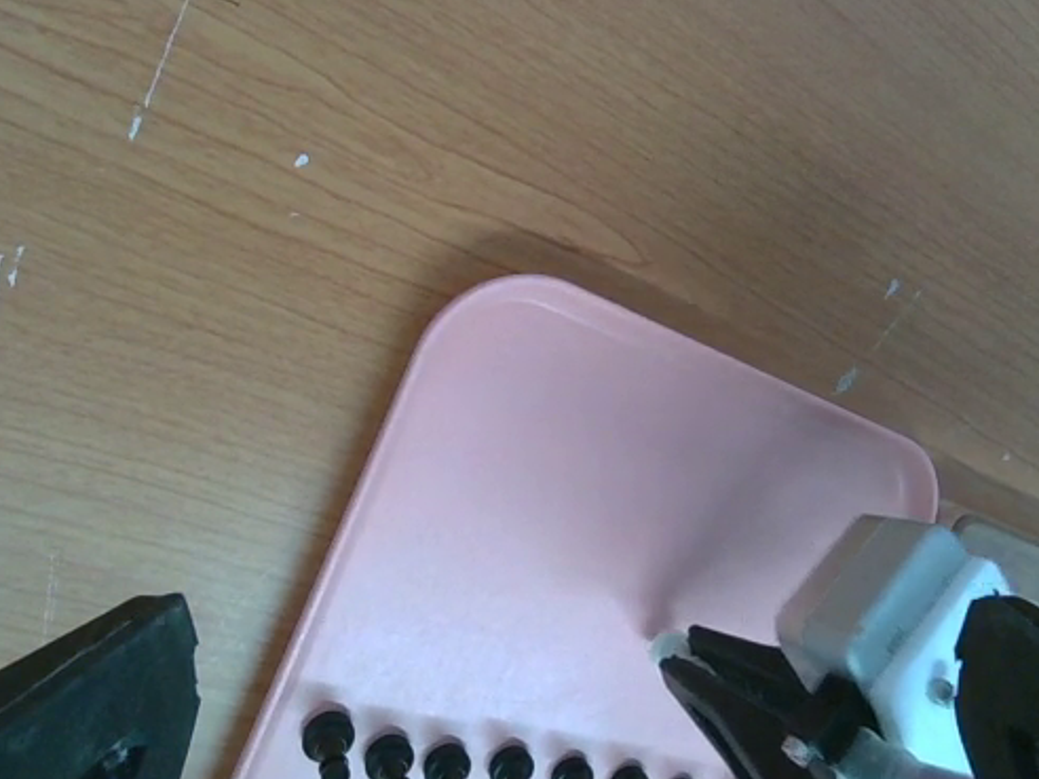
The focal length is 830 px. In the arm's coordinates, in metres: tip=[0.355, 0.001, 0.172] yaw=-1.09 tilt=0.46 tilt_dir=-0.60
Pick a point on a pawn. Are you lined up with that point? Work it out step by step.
Pawn: at (389, 758)
Where the gripper would land: (357, 359)
Gap right in the image ≈ 0.000 m
Gap up in the image ≈ -0.129 m
Image right, in the arm's axes = (cos(yaw), sin(yaw)) = (cos(-1.09), sin(-1.09)) = (0.462, -0.887)
Image up, in the arm's axes = (-sin(yaw), cos(yaw)) = (0.887, 0.462)
Move = gap right × image right + gap up × image up = 0.000 × (0.462, -0.887) + (-0.129) × (0.887, 0.462) = (-0.114, -0.060) m
Goal = tip + move = (0.355, 0.001) + (-0.114, -0.060) = (0.241, -0.059) m
Length of the move = √((-0.114)² + (-0.060)²) = 0.129 m
Lined up (within 0.02 m)? 0.129 ≥ 0.02, so no
